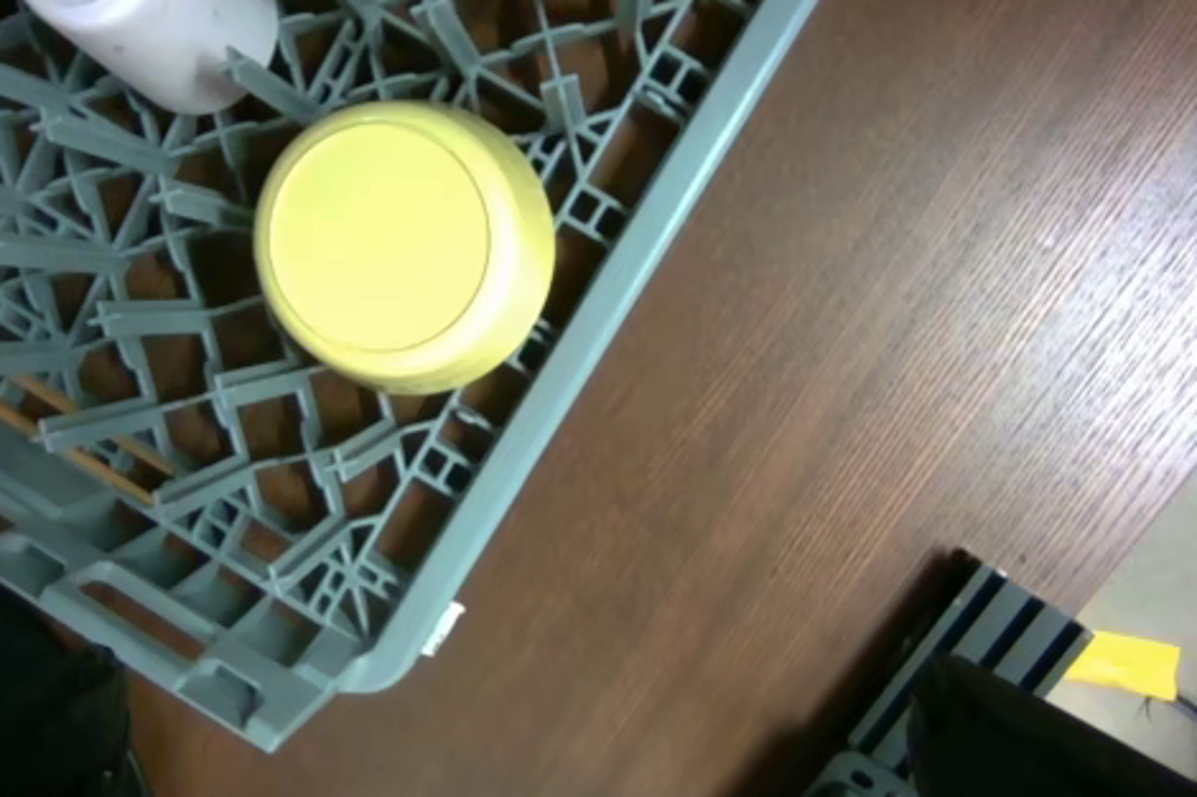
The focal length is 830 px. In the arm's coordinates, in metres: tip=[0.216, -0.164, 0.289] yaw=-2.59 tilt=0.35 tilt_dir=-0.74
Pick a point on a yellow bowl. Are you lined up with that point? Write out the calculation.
Yellow bowl: at (406, 245)
Spot straight below the gripper: (582, 404)
Error right in the picture ≈ -0.061 m
Error up in the picture ≈ 0.067 m
Picture right, in the arm's axes = (cos(yaw), sin(yaw)) = (cos(-2.59), sin(-2.59)) = (-0.852, -0.524)
Picture up, in the arm's axes = (-sin(yaw), cos(yaw)) = (0.524, -0.852)
Move = error right · picture right + error up · picture up = -0.061 · (-0.852, -0.524) + 0.067 · (0.524, -0.852) = (0.087, -0.025) m
Target = tip + move = (0.216, -0.164) + (0.087, -0.025) = (0.303, -0.189) m
Distance to move = √(0.087² + (-0.025)²) = 0.091 m
Lined up (within 0.02 m)? 0.091 ≥ 0.02, so no
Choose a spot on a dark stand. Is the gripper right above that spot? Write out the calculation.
Dark stand: at (981, 696)
Spot straight below the gripper: (582, 404)
Error right in the picture ≈ 0.048 m
Error up in the picture ≈ 0.006 m (measured in the arm's xy plane; from this camera angle, the point appears below the landing spot)
Picture right, in the arm's axes = (cos(yaw), sin(yaw)) = (cos(-2.59), sin(-2.59)) = (-0.852, -0.524)
Picture up, in the arm's axes = (-sin(yaw), cos(yaw)) = (0.524, -0.852)
Move = error right · picture right + error up · picture up = 0.048 · (-0.852, -0.524) + 0.006 · (0.524, -0.852) = (-0.038, -0.030) m
Target = tip + move = (0.216, -0.164) + (-0.038, -0.030) = (0.178, -0.194) m
Distance to move = √((-0.038)² + (-0.030)²) = 0.048 m
Lined up (within 0.02 m)? 0.048 ≥ 0.02, so no
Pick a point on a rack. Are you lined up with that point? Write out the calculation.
Rack: at (217, 569)
Spot straight below the gripper: (582, 404)
Error right in the picture ≈ -0.173 m
Error up in the picture ≈ -0.080 m
Picture right, in the arm's axes = (cos(yaw), sin(yaw)) = (cos(-2.59), sin(-2.59)) = (-0.852, -0.524)
Picture up, in the arm's axes = (-sin(yaw), cos(yaw)) = (0.524, -0.852)
Move = error right · picture right + error up · picture up = -0.173 · (-0.852, -0.524) + (-0.080) · (0.524, -0.852) = (0.105, 0.159) m
Target = tip + move = (0.216, -0.164) + (0.105, 0.159) = (0.321, -0.005) m
Distance to move = √(0.105² + 0.159²) = 0.191 m
Lined up (within 0.02 m)? 0.191 ≥ 0.02, so no
